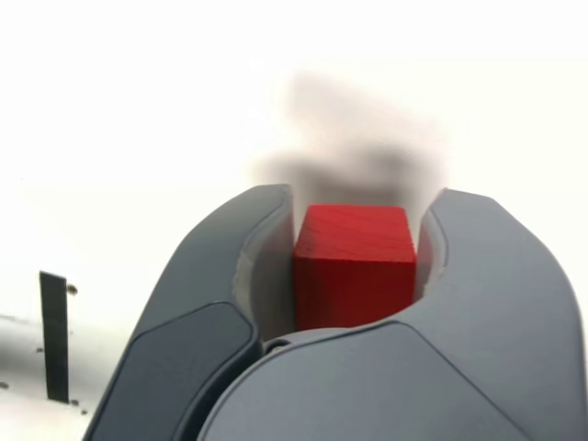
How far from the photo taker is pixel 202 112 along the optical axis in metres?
0.199

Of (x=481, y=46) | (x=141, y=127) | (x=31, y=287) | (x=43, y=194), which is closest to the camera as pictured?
(x=481, y=46)

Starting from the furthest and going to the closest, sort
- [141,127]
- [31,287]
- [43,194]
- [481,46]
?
[31,287]
[43,194]
[141,127]
[481,46]

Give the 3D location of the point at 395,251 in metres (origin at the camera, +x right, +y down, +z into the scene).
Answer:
(0.034, 0.010, 0.117)

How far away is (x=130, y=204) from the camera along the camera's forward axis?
0.229 metres

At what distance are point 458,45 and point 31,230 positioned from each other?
285mm

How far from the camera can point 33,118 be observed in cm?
20.8

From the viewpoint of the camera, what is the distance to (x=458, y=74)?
0.182m

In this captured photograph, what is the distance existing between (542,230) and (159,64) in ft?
0.795

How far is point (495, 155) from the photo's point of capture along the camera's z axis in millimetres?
199

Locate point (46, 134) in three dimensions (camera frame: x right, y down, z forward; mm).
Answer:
(-146, -52, 212)

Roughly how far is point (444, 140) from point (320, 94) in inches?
2.87

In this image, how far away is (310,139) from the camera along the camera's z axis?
0.662 ft

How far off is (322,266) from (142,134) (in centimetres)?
14.7

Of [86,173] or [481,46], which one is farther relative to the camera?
[86,173]

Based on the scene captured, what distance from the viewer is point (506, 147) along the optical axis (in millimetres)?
196

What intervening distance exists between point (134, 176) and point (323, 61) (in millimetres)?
131

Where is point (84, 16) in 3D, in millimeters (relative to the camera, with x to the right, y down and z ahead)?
(-106, -105, 182)

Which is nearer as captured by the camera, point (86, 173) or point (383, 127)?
point (383, 127)

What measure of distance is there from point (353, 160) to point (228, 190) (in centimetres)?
7.7

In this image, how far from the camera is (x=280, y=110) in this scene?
7.71 inches

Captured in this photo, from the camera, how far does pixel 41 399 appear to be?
0.327 meters
